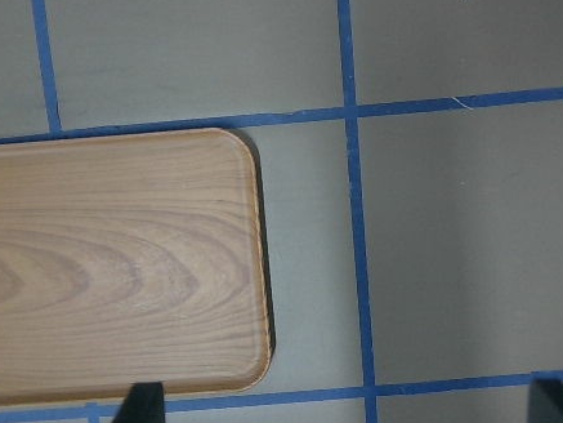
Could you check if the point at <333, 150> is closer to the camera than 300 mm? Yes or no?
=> no
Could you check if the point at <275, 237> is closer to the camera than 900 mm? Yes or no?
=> yes
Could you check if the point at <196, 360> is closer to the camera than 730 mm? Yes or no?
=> yes
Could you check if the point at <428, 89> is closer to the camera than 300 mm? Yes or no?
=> no
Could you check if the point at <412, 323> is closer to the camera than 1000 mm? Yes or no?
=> yes
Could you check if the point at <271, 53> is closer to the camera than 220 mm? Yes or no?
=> no
